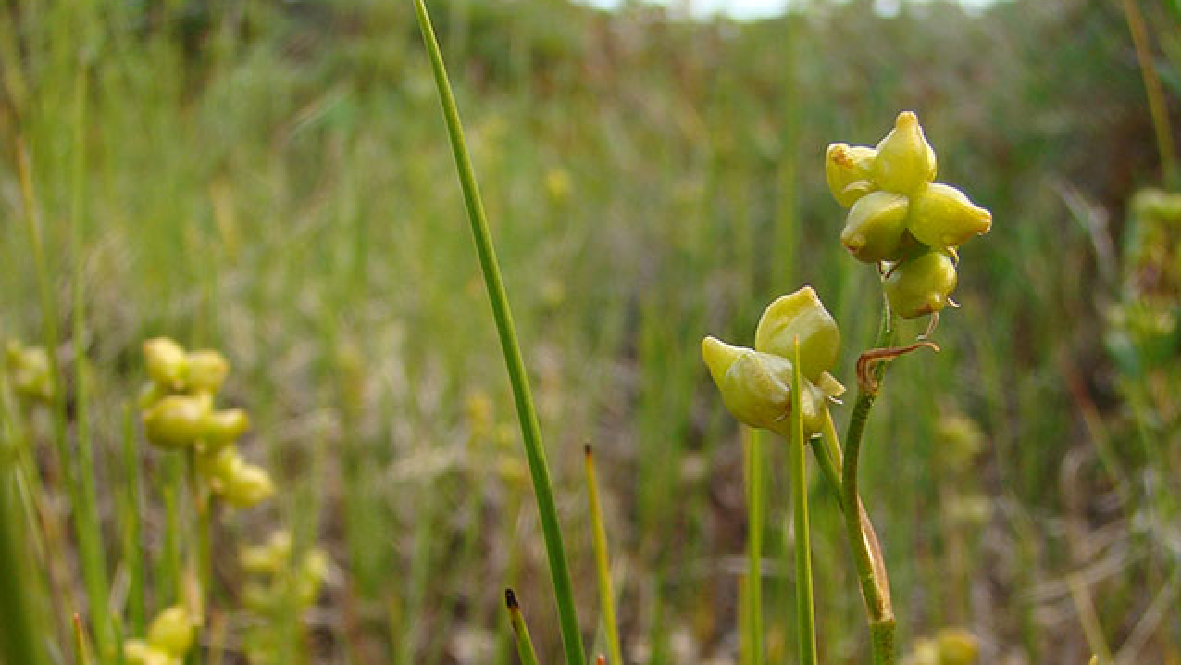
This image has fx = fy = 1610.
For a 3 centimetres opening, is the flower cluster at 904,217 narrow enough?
yes
